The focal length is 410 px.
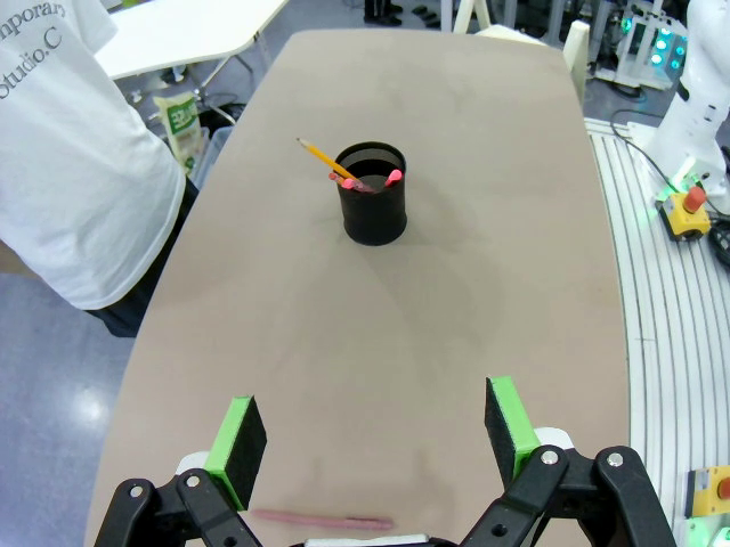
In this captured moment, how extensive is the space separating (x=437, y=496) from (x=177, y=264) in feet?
1.44

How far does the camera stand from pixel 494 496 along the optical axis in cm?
36.5

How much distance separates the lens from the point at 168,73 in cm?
252.5

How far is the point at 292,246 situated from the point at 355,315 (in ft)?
0.43

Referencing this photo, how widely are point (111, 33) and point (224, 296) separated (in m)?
0.53

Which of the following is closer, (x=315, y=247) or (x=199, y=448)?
(x=199, y=448)

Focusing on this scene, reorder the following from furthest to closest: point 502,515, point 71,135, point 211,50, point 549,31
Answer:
point 549,31 > point 211,50 > point 71,135 > point 502,515

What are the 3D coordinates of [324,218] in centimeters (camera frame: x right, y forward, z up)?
(-5.6, 54.9, 8.7)

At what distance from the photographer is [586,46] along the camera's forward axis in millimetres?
921

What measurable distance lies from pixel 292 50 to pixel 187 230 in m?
0.49

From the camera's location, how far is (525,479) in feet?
0.28

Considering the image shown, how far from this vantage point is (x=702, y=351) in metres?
0.53

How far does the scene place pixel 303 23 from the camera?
2.62 m

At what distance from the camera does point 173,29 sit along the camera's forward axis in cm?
95.4

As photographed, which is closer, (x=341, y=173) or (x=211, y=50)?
(x=341, y=173)

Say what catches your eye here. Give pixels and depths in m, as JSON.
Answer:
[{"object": "holder", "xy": [373, 207], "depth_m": 0.455}, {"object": "pen", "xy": [322, 521], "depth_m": 0.363}]

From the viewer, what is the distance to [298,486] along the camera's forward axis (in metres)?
0.39

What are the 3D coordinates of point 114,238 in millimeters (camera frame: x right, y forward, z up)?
(-423, 606, 74)
